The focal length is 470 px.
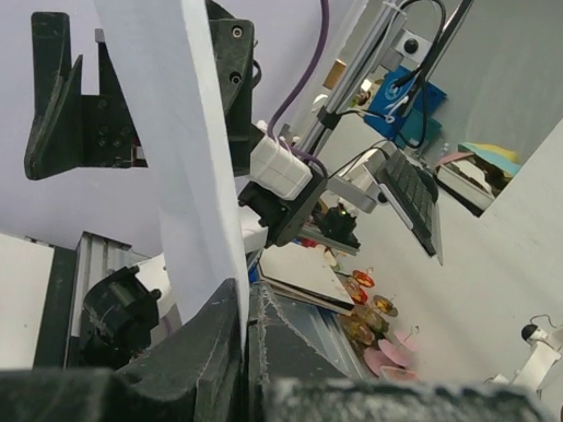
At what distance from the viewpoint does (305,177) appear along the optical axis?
642mm

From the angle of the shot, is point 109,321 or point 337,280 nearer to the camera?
point 109,321

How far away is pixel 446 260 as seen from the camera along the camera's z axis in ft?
8.93

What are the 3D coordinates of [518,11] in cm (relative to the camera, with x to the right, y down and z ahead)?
(141.6, -118.9, 292.1)

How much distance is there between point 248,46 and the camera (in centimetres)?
30.8

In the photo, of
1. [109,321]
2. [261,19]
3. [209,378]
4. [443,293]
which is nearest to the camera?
[209,378]

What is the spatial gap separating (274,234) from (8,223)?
0.49 metres

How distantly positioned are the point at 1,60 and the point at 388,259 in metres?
2.69

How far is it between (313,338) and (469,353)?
1758 millimetres

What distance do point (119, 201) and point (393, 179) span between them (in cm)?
48.0

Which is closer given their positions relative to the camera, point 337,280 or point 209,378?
point 209,378

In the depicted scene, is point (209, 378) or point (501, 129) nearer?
point (209, 378)

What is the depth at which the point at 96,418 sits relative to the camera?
32 mm

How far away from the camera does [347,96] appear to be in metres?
0.82

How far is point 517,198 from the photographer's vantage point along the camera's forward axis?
8.169ft

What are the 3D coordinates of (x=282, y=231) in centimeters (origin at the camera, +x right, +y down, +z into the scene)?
(0.1, 2.9, 66.8)

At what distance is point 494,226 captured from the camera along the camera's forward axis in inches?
100.18

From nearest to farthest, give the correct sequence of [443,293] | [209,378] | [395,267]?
1. [209,378]
2. [443,293]
3. [395,267]

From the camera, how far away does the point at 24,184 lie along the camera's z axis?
2.565 ft

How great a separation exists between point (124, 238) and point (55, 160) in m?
0.64

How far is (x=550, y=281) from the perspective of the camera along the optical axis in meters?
2.22

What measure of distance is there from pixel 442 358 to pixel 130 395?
2.76 m

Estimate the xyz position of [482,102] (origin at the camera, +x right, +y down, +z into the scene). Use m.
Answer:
(1.216, -0.655, 2.934)
